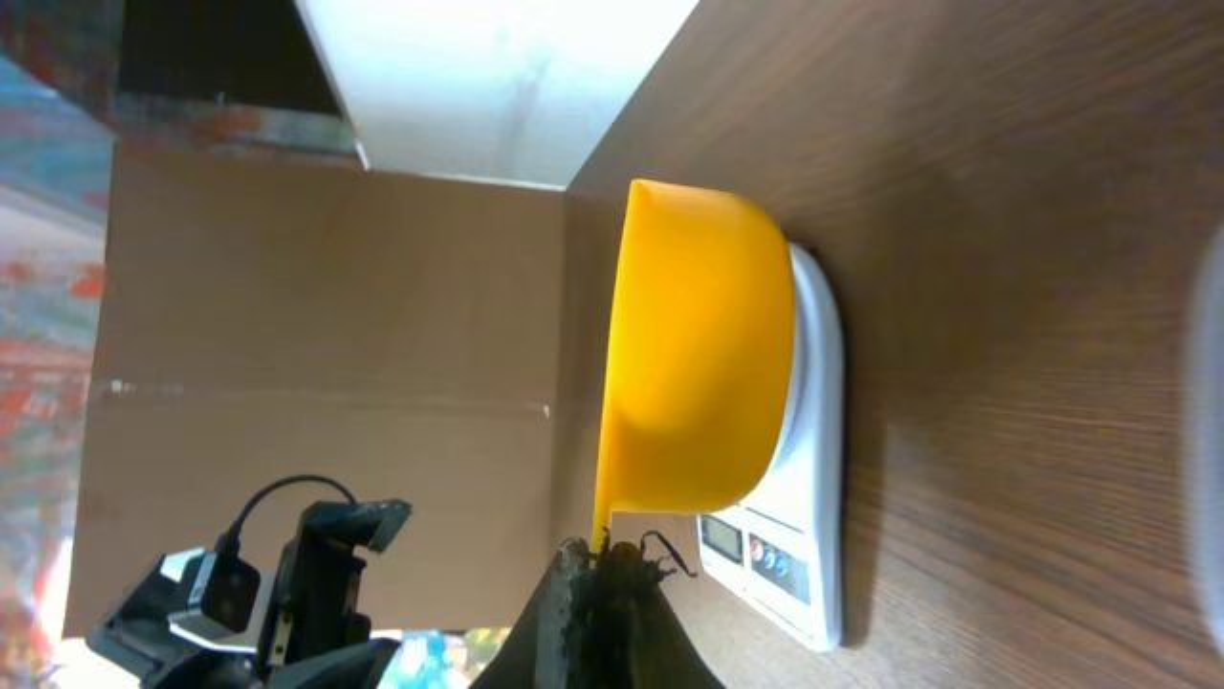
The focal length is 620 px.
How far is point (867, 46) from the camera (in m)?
0.322
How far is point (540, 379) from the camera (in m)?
1.143
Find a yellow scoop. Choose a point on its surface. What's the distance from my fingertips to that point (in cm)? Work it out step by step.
Where the fingertips would meet: at (605, 572), depth ≈ 9.5 cm
Yellow scoop: at (702, 303), depth ≈ 9.7 cm
Forward = object depth − fingertip depth = 9.7 − 9.5 = 0.2 cm
Right of the fingertips ≈ 1.5 cm
Down from the fingertips ≈ -4.1 cm
Straight-line distance = √(forward² + right² + down²) = √(0.2² + 1.5² + (-4.1)²) = 4.4 cm
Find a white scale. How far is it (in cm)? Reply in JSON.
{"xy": [771, 538], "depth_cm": 34.8}
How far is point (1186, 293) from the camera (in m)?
0.176
